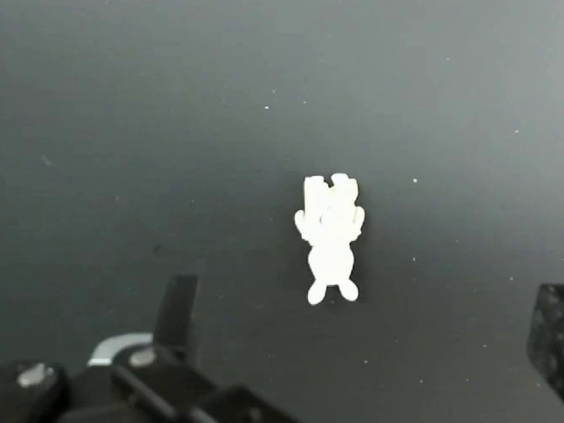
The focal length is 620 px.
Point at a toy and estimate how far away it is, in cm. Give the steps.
Position in the image: (330, 219)
Endpoints: (326, 184), (336, 285)
Span in the image = √((336 - 326)² + (285 - 184)²) = 101 px
True span ≈ 7.5 cm
Distance = focal length · true span / span in the image = 620 · 7.5 / 101 = 46.0 cm
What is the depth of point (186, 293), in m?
0.148
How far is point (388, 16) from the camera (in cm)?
42.9
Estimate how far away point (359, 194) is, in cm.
46.6
